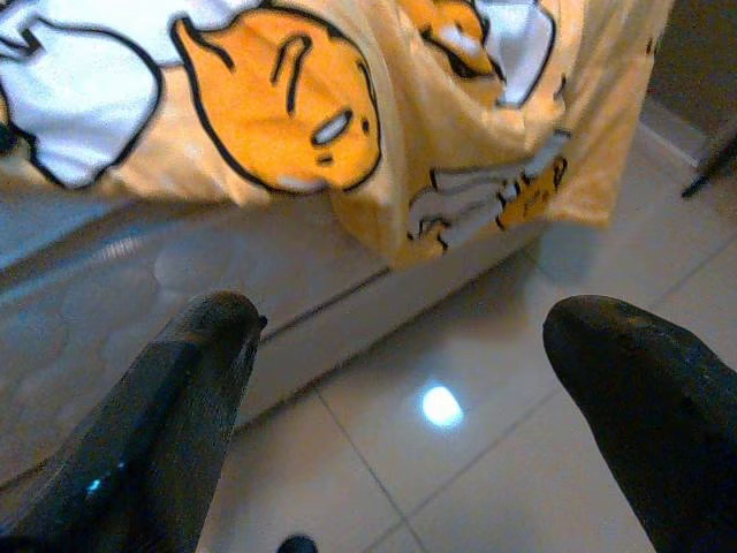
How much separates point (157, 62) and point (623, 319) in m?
0.291

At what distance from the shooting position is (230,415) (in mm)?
90

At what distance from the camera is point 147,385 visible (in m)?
0.064

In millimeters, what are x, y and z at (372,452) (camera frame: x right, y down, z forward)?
(8, 289, 741)

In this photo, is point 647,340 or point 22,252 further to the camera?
point 22,252

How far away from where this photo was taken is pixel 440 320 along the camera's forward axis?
2.858ft

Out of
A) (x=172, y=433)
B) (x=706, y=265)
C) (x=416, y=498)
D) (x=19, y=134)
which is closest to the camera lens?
(x=172, y=433)

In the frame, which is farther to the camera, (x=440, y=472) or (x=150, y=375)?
(x=440, y=472)

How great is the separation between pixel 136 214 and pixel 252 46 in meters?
0.134

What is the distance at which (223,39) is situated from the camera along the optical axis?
28.0cm

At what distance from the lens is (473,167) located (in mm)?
423

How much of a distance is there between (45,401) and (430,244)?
15.40 inches

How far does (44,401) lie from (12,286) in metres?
0.144

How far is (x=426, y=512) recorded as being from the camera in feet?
2.294

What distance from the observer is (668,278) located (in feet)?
3.186

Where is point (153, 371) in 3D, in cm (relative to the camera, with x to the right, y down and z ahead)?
(-3.1, 1.5, 6.7)

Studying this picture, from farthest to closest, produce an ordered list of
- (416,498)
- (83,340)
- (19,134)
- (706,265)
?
(706,265) > (416,498) > (83,340) > (19,134)

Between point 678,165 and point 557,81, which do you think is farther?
point 678,165

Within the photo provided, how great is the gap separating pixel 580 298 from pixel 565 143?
0.534 metres

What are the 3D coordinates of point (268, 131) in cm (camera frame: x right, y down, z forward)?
(-5.8, -8.2, 27.5)

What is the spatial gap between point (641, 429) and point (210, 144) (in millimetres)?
264

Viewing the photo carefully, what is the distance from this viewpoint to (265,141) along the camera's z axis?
274 mm

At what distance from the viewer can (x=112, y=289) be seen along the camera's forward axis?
0.341 m
